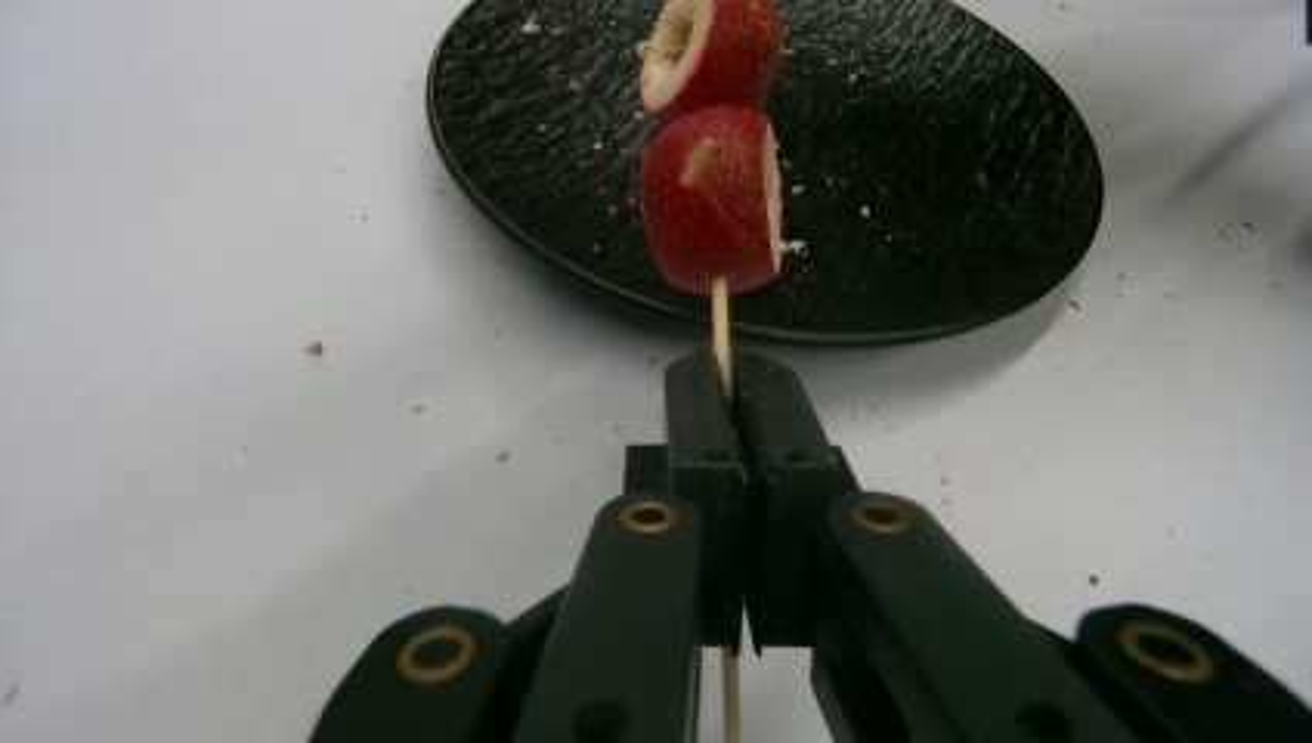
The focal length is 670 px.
[request] Before I do anything, I need to know how wide the red fruit slice at pixel (x=713, y=205) is.
[reply] about 19 mm
[request] Need the closer of the black round slate plate and the red fruit slice at pixel (x=713, y=205) to the camera.
[reply] the red fruit slice
